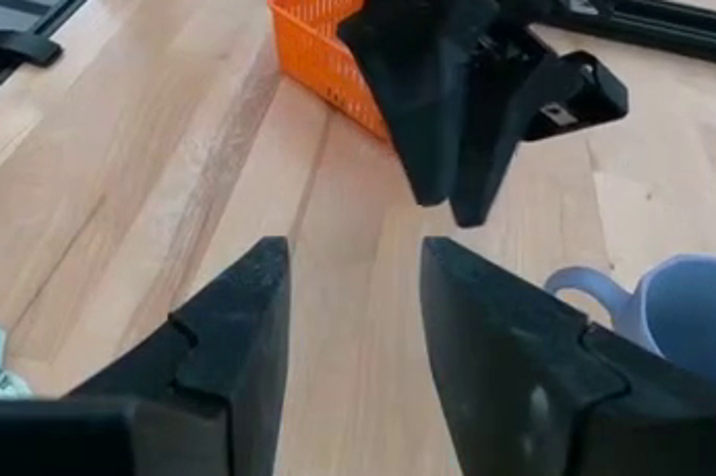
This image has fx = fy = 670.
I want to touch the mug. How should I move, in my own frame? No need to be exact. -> 17cm right, then 11cm down, then 15cm forward
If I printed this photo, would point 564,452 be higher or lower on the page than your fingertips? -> lower
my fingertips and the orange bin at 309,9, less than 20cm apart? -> no
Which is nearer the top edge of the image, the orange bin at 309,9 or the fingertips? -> the orange bin at 309,9
